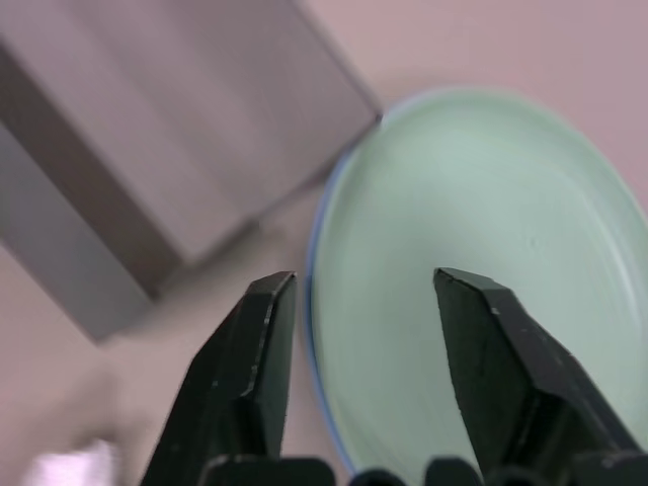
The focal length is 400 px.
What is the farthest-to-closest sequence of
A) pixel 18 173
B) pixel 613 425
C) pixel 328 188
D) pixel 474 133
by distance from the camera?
pixel 474 133
pixel 328 188
pixel 18 173
pixel 613 425

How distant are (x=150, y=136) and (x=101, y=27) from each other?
0.142ft

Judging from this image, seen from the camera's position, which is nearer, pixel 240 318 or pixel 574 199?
pixel 240 318

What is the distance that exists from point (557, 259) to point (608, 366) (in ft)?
0.21

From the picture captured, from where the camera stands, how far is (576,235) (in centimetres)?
22.1

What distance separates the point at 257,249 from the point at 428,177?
9.2cm

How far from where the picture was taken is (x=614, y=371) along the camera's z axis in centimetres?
21.3

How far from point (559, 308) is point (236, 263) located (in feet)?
0.56

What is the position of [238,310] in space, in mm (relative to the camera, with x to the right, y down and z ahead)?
(-16, 13, 78)

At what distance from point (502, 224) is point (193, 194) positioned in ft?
0.50

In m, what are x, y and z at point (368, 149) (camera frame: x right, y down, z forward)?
(0.020, -0.040, 0.169)

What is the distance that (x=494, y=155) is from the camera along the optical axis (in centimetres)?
21.0

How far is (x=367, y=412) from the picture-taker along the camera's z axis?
14.8cm

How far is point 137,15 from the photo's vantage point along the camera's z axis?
5.70 inches

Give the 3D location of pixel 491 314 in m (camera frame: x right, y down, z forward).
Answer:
(0.032, 0.013, 0.074)

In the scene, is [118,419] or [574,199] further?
[574,199]

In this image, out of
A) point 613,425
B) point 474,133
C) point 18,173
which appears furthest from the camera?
point 474,133

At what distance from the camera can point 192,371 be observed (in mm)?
67

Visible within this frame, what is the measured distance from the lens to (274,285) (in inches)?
3.51

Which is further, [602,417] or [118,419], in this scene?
[118,419]

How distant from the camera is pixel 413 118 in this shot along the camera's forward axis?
0.18m

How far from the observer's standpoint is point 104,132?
0.14m

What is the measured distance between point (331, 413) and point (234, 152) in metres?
0.10
